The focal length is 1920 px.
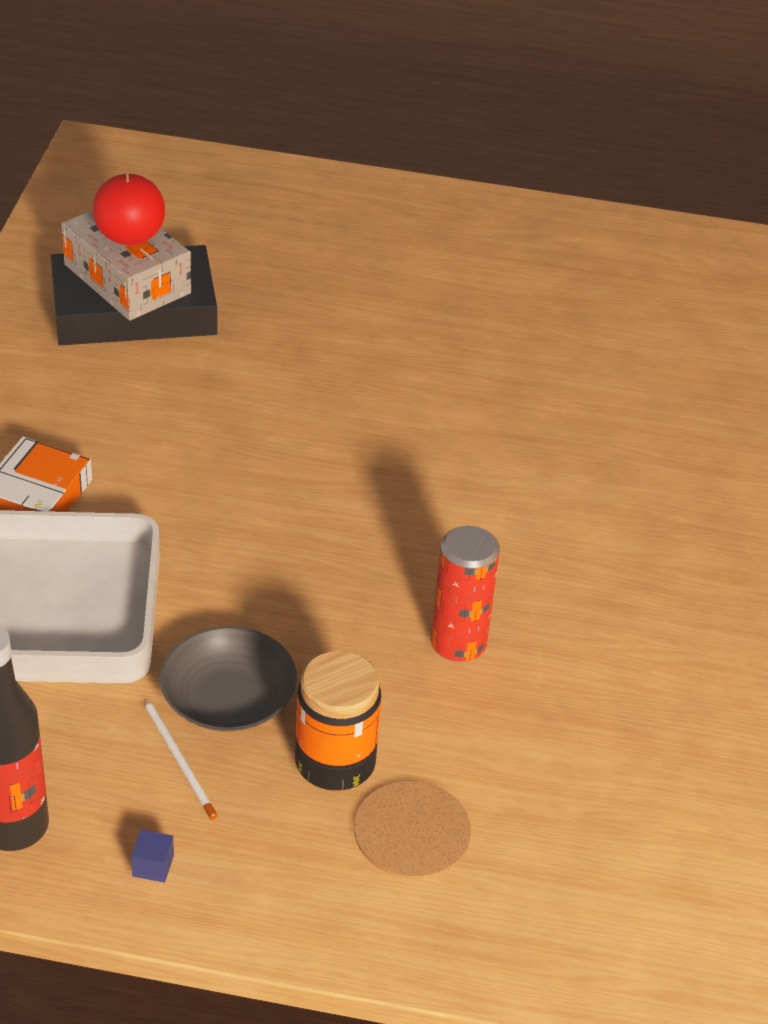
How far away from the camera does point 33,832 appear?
1608mm

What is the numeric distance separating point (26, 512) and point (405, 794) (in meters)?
0.473

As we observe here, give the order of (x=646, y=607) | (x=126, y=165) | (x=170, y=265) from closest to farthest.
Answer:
(x=646, y=607)
(x=170, y=265)
(x=126, y=165)

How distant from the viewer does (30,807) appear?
1584 millimetres

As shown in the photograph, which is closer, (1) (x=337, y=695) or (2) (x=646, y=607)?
(1) (x=337, y=695)

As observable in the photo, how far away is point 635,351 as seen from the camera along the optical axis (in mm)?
2138

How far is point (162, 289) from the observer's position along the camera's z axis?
2.068 m

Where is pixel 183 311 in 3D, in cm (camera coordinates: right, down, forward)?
(-21.8, -21.8, 208.6)

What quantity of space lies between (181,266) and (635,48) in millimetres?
2399

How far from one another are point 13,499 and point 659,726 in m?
0.657

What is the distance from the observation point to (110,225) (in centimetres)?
202.3

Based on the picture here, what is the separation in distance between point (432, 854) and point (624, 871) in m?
0.164

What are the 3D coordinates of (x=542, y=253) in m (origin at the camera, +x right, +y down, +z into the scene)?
(0.186, -0.304, 2.260)

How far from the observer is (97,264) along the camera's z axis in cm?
206.2

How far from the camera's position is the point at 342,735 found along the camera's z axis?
1617mm

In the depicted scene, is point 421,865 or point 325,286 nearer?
point 421,865

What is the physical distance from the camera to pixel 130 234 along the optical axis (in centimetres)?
202.7
